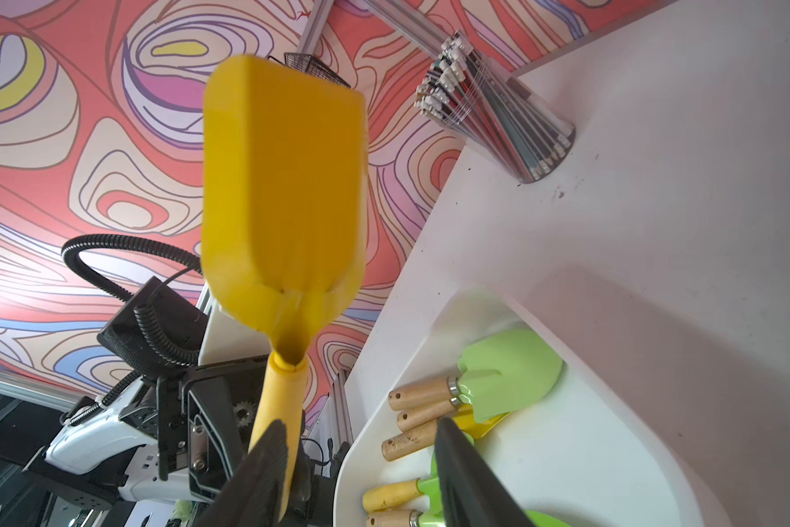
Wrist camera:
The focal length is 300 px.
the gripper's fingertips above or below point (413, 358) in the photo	below
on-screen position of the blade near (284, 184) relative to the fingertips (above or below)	above
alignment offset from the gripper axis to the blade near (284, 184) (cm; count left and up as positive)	[+2.6, +6.6]
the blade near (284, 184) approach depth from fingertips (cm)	3.9
